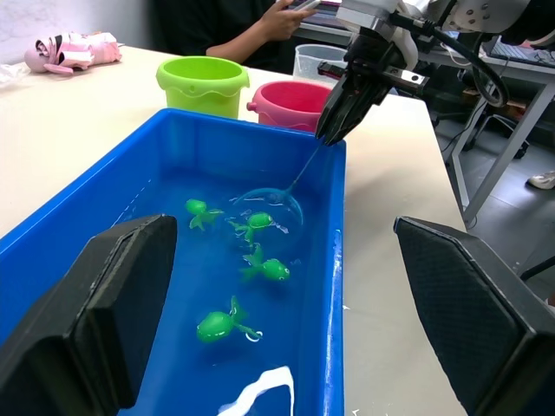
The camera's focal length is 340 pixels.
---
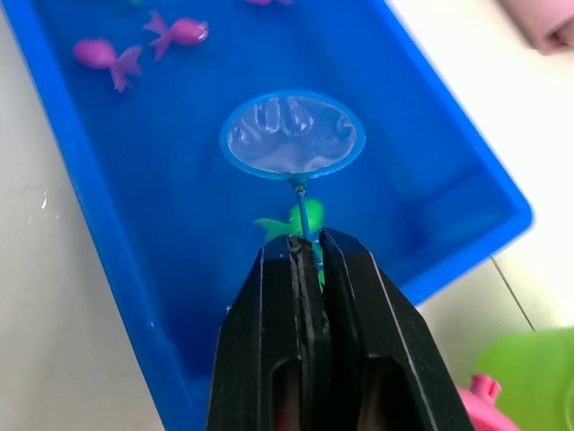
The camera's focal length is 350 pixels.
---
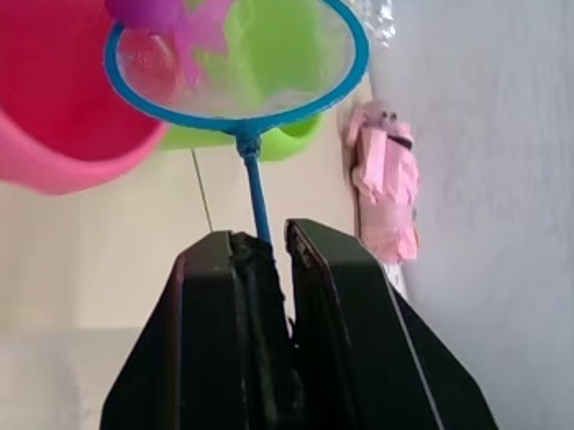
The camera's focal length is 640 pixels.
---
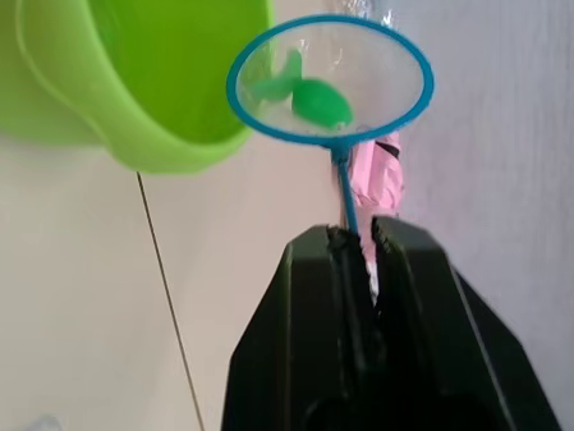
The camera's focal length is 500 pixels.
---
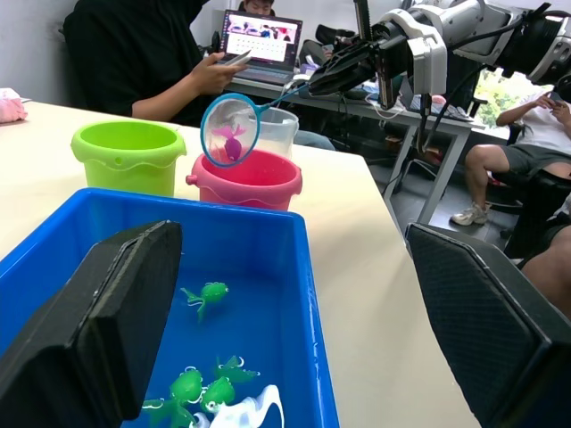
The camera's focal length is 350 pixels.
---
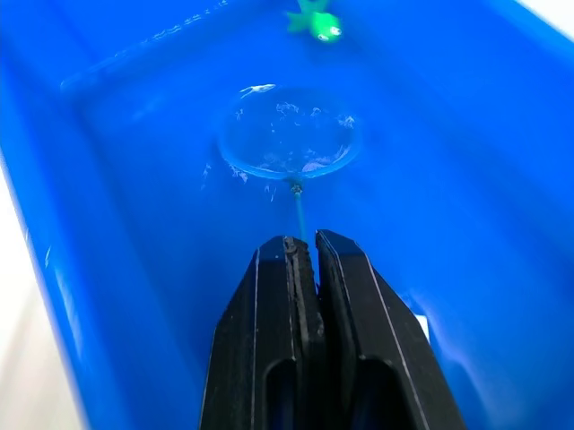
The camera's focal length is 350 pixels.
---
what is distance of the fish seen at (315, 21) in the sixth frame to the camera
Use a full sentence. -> The fish seen at (315, 21) in the sixth frame lies at roughly 19.2 centimetres from the camera.
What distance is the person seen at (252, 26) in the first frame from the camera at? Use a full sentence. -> Looking through the camera, the person seen at (252, 26) in the first frame is about 92.4 centimetres away.
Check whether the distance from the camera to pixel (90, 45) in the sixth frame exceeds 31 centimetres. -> no
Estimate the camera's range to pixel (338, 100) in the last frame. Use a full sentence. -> Pixel (338, 100) in the last frame is at a depth of 17.3 centimetres.
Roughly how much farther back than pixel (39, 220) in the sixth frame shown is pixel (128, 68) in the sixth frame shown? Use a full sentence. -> The depth offset of pixel (128, 68) in the sixth frame shown relative to pixel (39, 220) in the sixth frame shown is 10.0 centimetres.
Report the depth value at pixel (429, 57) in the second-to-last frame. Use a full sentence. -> Pixel (429, 57) in the second-to-last frame has a depth from the camera of 29.5 centimetres.
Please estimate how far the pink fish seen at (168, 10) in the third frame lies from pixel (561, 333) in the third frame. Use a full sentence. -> Measured in 3D, the distance from the pink fish seen at (168, 10) in the third frame to pixel (561, 333) in the third frame is 67.1 centimetres.
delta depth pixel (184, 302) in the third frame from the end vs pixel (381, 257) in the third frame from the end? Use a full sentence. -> Measured from the camera, pixel (184, 302) in the third frame from the end sits behind pixel (381, 257) in the third frame from the end by 24.6 centimetres.
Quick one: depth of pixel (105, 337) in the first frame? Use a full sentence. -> Measured from the camera, pixel (105, 337) in the first frame is 5.7 centimetres away.
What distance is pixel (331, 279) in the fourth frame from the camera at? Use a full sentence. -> The camera is separated from pixel (331, 279) in the fourth frame by 7.0 centimetres.
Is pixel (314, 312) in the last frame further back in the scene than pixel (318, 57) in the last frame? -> no
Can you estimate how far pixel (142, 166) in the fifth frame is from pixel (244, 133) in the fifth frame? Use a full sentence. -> In the real scene, pixel (244, 133) in the fifth frame and pixel (142, 166) in the fifth frame are separated by 10.6 centimetres, point to point.
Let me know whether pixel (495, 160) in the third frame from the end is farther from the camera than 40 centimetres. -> yes
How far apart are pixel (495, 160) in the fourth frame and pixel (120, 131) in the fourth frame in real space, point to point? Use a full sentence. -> In the real scene, pixel (495, 160) in the fourth frame and pixel (120, 131) in the fourth frame are separated by 61.2 centimetres, point to point.
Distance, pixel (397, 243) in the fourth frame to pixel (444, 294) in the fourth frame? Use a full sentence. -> Between pixel (397, 243) in the fourth frame and pixel (444, 294) in the fourth frame, the distance is 1.2 centimetres.
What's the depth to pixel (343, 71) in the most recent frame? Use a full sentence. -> The estimated depth of pixel (343, 71) in the most recent frame from the camera is 18.7 centimetres.
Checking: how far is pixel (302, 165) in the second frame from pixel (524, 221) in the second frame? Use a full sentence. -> The distance from pixel (302, 165) in the second frame to pixel (524, 221) in the second frame is 12.6 centimetres.
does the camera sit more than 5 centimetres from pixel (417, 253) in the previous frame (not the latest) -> yes
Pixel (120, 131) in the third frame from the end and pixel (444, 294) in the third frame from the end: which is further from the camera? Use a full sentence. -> Of the pair pixel (120, 131) in the third frame from the end and pixel (444, 294) in the third frame from the end, the one farther out is pixel (120, 131) in the third frame from the end.
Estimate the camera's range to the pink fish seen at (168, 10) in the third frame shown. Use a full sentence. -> Along the camera's viewing axis, the pink fish seen at (168, 10) in the third frame shown is 18.5 centimetres out.
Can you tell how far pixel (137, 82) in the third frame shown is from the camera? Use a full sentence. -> Relative to the camera, pixel (137, 82) in the third frame shown sits at a depth of 17.5 centimetres.
